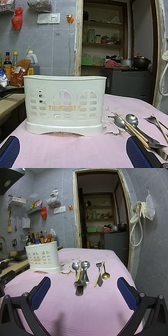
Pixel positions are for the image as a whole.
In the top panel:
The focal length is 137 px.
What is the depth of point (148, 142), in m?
0.260
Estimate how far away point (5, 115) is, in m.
0.423
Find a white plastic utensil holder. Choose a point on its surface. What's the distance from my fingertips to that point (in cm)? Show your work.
Where the fingertips would meet: at (70, 135), depth ≈ 13.1 cm
White plastic utensil holder: at (64, 105), depth ≈ 28.1 cm
Ahead = object depth - fingertip depth = 28.1 - 13.1 = 15.0 cm
Right of the fingertips ≈ -1.4 cm
Down from the fingertips ≈ -2.3 cm
Straight-line distance = sqrt(ahead^2 + right^2 + down^2) = sqrt(15.0^2 + (-1.4)^2 + (-2.3)^2) = 15.2 cm
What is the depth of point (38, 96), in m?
0.280
